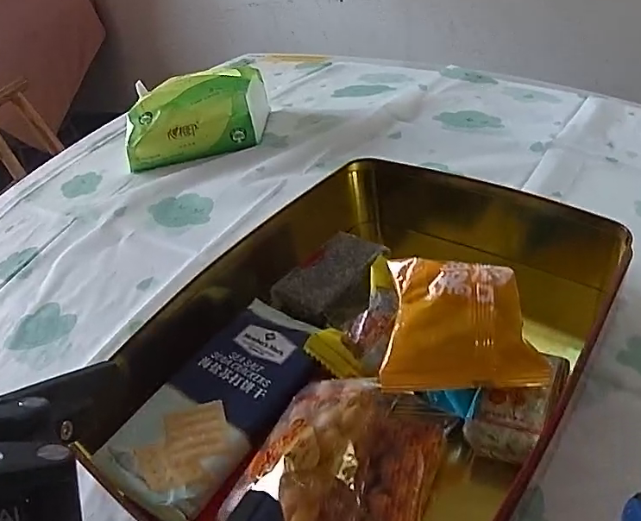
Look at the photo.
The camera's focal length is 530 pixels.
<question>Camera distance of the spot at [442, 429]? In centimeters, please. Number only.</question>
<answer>19.7</answer>
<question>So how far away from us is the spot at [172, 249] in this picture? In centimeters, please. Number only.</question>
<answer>38.1</answer>
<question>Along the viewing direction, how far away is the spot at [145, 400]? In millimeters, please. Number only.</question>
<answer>234</answer>
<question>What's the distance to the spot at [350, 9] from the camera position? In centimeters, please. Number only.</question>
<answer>138.3</answer>
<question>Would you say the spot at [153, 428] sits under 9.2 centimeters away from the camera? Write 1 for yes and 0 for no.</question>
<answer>0</answer>
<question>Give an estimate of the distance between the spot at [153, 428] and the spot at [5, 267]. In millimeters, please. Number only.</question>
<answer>321</answer>
